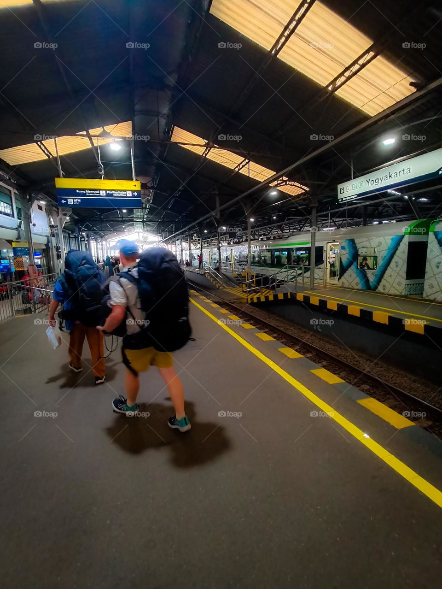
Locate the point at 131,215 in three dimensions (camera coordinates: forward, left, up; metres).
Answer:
(26.92, 9.31, 8.21)

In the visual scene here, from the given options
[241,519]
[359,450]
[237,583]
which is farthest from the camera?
[359,450]

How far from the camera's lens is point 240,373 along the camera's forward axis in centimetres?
358

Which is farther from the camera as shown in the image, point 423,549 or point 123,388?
point 123,388

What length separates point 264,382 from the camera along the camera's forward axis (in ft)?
10.9

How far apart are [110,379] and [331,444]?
8.73 feet

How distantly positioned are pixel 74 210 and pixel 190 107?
51.1ft

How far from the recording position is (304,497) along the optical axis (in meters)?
1.72

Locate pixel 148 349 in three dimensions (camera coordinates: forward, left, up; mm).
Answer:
(2293, 646, -483)

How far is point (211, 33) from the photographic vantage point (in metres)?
5.84

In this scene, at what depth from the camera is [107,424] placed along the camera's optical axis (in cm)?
248

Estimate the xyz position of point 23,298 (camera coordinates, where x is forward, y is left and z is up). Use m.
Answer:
(8.49, 6.47, -0.13)

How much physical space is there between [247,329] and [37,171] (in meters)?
12.4

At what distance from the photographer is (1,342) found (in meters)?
4.76

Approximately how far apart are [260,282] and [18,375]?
12.6 m

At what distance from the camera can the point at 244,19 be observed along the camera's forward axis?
17.5ft

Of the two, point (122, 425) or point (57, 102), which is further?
point (57, 102)

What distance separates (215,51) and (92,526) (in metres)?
8.64

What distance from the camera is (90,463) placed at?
79.5 inches

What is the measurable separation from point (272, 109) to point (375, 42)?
304 cm

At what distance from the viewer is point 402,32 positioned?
460 cm

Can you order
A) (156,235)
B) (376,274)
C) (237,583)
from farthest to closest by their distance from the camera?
(156,235) → (376,274) → (237,583)

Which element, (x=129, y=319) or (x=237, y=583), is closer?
(x=237, y=583)
